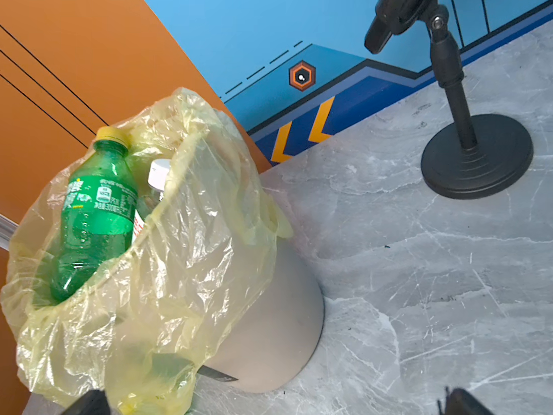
which way do i move the gripper sideways to get away from the green bottle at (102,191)?
right

The yellow bag at (132,334) to the right of fingertips? True or false?
false

Is the gripper's fingertip position past the green bottle after moving 9 cm forward? True or false?
false

Down or up in the picture: which way must the green bottle go to end up at the yellow bag at (132,334)?
down

